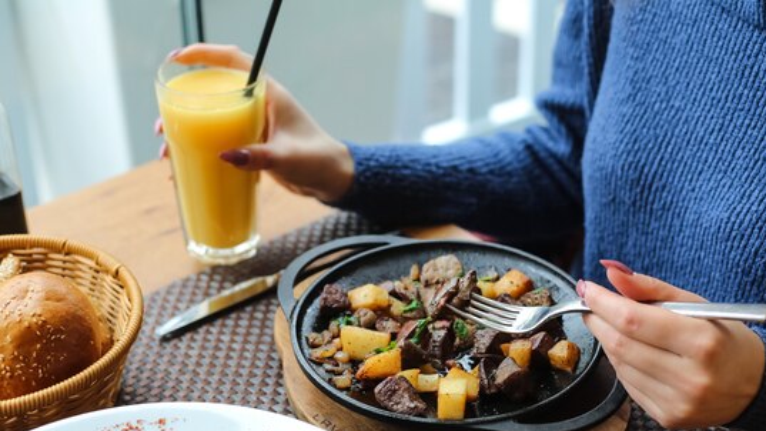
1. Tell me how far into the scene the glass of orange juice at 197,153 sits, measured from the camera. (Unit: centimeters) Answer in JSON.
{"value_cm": 105}
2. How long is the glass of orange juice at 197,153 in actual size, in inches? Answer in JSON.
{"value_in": 6}
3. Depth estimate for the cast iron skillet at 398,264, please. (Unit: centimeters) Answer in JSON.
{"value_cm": 101}
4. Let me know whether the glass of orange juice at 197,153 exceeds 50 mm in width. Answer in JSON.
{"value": true}
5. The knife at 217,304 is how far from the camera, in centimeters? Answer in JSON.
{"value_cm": 101}
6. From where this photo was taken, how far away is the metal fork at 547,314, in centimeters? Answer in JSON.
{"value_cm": 91}
